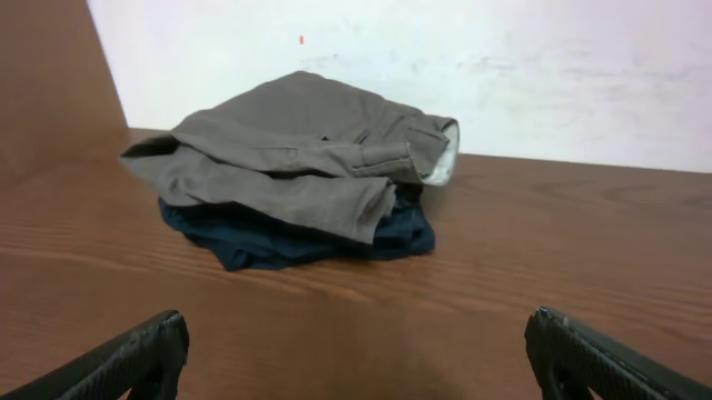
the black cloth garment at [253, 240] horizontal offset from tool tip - Left: 4 in.
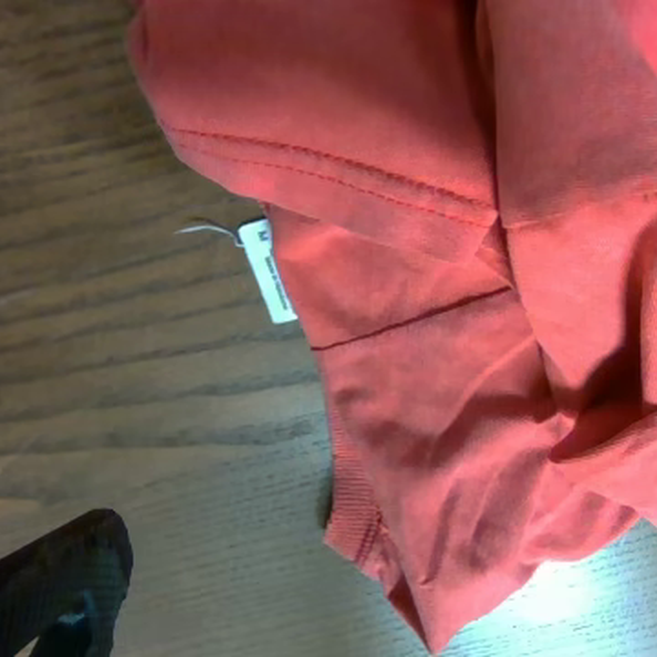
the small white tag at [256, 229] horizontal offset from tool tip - Left: 2 in.
